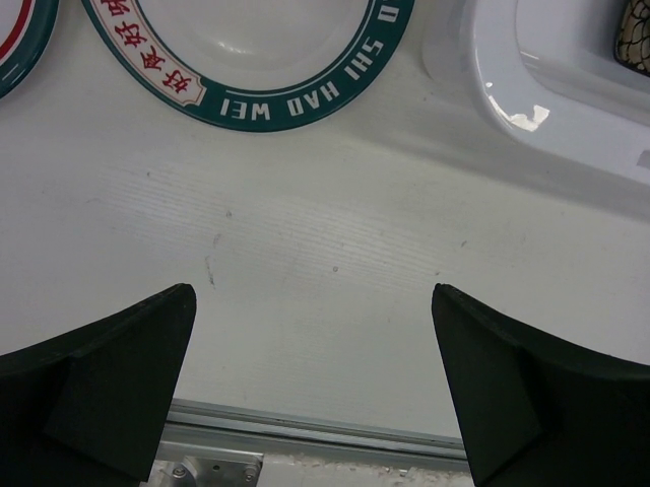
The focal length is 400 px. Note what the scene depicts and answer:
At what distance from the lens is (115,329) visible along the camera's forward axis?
9.8 cm

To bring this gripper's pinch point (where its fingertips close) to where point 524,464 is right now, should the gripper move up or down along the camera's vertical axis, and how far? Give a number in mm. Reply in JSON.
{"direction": "down", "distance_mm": 29}

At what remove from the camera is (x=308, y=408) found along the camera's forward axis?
35.5 centimetres

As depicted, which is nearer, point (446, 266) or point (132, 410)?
point (132, 410)

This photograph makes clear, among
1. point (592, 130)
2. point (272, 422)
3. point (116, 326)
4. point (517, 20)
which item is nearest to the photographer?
point (116, 326)

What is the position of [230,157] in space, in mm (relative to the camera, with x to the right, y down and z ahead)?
(-68, -64, 277)

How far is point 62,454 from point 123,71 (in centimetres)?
24.6

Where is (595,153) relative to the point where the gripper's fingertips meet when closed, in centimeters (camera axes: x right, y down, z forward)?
(11.1, -5.4, 0.5)

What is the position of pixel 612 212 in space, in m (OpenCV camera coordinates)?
(0.238, -0.030, 0.328)

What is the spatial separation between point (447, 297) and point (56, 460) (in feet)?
0.366

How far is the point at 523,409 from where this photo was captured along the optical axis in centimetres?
8.2

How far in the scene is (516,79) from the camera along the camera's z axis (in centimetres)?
14.2

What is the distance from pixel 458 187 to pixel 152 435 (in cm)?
26.3

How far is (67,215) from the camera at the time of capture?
277 mm

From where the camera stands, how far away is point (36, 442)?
0.070 m

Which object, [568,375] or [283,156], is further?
[283,156]

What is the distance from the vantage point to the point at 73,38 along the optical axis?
242 millimetres

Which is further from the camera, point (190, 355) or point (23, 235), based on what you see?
point (190, 355)

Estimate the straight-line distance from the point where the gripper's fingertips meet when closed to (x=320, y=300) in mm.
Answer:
174

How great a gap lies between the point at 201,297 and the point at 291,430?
0.153m

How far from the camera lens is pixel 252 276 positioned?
0.308 m

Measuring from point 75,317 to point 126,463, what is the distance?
9.75 inches

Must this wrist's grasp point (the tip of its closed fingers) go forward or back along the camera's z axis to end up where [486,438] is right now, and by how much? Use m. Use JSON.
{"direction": "back", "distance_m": 0.048}

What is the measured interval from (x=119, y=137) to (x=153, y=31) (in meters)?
0.071

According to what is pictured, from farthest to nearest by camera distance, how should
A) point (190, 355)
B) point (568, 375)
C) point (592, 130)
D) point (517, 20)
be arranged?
point (190, 355), point (517, 20), point (592, 130), point (568, 375)

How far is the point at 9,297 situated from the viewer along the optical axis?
291mm

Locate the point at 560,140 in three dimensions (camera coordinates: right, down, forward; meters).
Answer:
(0.089, -0.042, 0.151)
